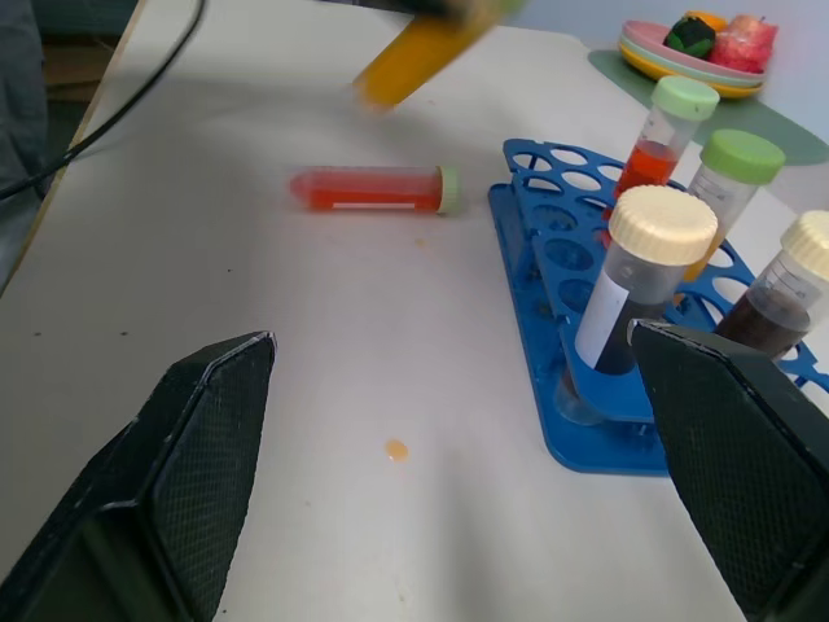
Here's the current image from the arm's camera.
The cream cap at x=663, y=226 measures 1.3 in across.
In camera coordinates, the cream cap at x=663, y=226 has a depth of 6.7 in.
